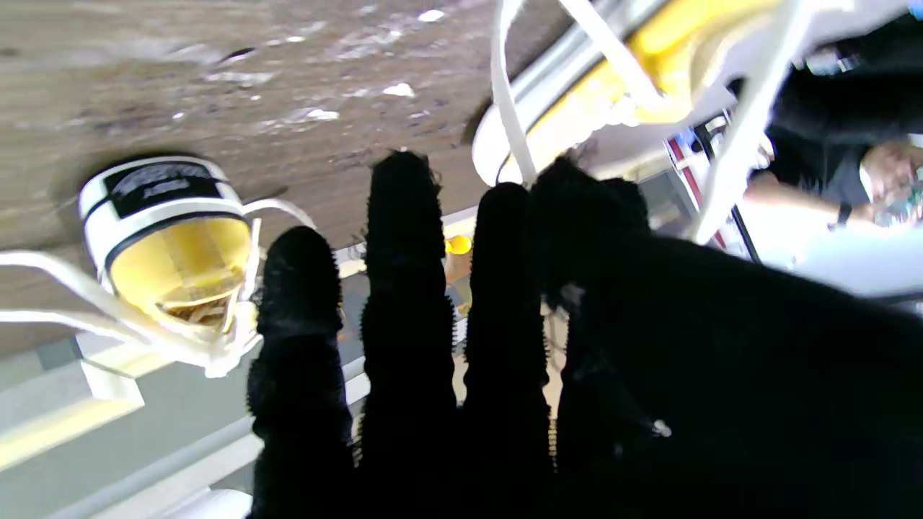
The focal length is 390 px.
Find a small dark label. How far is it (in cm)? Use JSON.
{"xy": [159, 182], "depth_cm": 16.5}
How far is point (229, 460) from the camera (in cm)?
40.7
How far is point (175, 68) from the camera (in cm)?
12.8
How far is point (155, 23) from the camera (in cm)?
11.0
